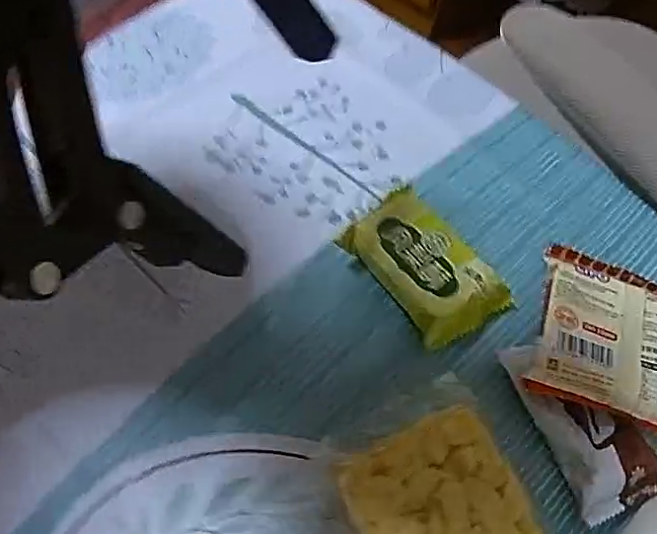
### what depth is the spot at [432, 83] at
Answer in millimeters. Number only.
333

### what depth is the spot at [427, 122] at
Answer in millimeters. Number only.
318

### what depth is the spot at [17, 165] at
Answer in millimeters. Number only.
150

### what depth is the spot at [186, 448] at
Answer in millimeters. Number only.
242

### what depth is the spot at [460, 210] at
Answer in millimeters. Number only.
292

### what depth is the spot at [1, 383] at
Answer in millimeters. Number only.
255

